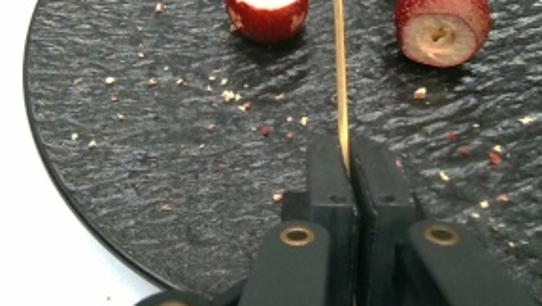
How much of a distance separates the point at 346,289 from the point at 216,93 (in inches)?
3.13

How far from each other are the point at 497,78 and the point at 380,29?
0.04 meters

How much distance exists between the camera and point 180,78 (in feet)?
0.45

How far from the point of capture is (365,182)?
84mm

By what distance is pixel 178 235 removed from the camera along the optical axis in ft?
0.34

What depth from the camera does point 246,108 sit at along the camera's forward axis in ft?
0.43

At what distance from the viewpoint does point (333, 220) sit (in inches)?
3.06

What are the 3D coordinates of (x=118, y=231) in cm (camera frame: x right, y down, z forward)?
(-3.7, 1.9, 10.3)

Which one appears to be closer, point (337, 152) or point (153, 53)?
point (337, 152)

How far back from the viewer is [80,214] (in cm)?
10.5

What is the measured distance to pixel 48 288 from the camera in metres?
0.12

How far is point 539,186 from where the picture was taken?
109 mm

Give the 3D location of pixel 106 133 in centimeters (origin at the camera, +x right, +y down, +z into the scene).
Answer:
(-4.7, -0.6, 12.1)

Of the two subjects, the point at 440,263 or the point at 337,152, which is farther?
the point at 337,152

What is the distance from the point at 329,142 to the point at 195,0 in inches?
3.15

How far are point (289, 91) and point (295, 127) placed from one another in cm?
1.4

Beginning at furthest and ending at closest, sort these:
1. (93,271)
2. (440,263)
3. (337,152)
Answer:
(93,271), (337,152), (440,263)

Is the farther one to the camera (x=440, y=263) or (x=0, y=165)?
(x=0, y=165)

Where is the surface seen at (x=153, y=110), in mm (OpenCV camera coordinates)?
(-36, -13, 129)

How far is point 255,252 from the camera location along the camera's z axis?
0.341 feet

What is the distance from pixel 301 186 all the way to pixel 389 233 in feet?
0.13

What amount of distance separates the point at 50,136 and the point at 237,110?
5.3cm

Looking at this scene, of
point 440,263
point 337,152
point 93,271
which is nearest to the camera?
point 440,263
